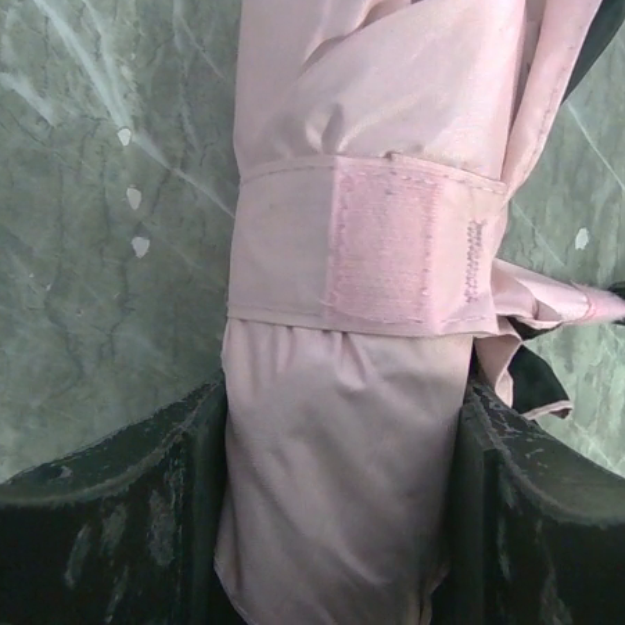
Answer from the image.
If the image were mirrored left to right before planning, on which side, left or right, would the umbrella at (408, 56) appear?
left
Should a rope on the umbrella at (408, 56) be pulled rightwards to centre it in the frame?
no
